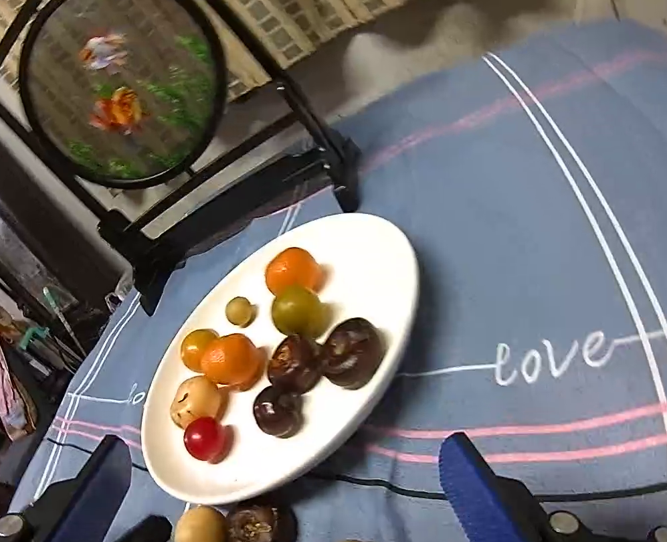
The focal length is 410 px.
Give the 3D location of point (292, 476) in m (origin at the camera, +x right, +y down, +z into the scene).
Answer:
(-0.019, 0.101, 0.185)

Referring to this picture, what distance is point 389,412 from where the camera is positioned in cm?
22.4

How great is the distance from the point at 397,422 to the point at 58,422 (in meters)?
0.487

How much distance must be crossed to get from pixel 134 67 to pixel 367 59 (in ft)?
2.364

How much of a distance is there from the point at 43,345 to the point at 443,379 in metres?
2.401

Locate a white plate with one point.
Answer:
[332, 415]

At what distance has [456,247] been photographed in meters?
0.286

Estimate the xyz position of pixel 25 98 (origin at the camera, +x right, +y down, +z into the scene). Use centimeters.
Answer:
(-41.2, -26.1, 41.8)

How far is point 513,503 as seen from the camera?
7.4 cm

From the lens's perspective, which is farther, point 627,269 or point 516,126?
point 516,126

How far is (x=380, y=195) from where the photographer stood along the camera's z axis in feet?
1.326

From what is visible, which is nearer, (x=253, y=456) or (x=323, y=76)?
(x=253, y=456)

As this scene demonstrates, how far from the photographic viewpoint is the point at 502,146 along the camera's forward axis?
1.081ft

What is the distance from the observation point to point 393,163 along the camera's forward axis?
430mm

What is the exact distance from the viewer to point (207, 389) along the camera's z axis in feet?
0.958

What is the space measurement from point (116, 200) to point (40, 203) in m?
0.356

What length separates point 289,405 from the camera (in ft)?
0.790

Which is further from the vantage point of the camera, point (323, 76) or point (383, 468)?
point (323, 76)
